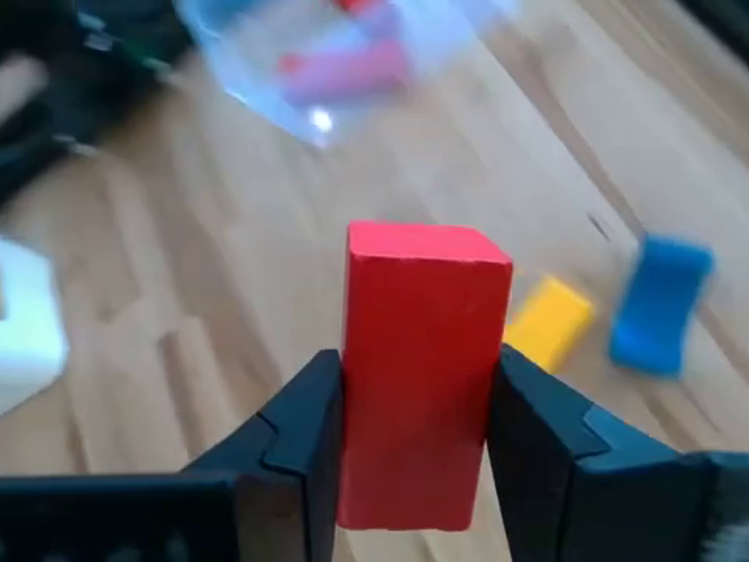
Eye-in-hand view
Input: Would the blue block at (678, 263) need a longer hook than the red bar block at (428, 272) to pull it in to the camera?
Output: yes
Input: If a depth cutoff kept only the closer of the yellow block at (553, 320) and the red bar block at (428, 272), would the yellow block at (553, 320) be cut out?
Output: yes
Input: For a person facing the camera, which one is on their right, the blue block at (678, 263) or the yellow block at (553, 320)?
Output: the yellow block
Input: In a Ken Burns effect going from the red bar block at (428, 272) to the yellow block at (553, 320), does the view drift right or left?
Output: right
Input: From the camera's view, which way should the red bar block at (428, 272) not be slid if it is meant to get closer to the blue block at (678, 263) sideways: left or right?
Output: left
